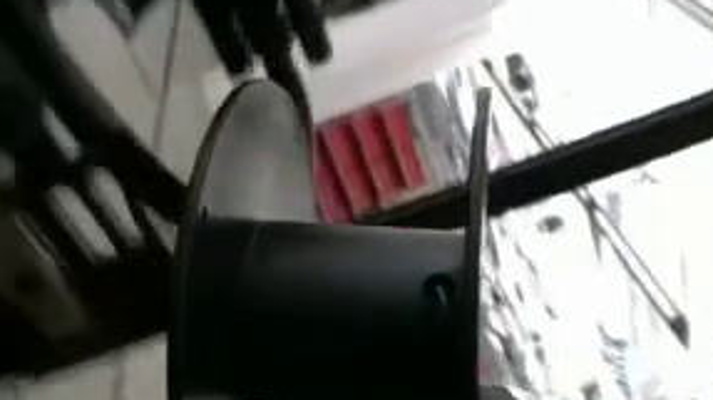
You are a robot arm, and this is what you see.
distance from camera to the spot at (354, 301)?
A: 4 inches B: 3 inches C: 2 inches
A
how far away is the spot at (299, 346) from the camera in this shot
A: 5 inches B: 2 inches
A
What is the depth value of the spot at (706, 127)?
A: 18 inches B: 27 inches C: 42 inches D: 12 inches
B
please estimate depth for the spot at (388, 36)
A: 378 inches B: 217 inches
B
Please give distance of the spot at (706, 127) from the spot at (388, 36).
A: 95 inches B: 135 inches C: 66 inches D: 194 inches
D
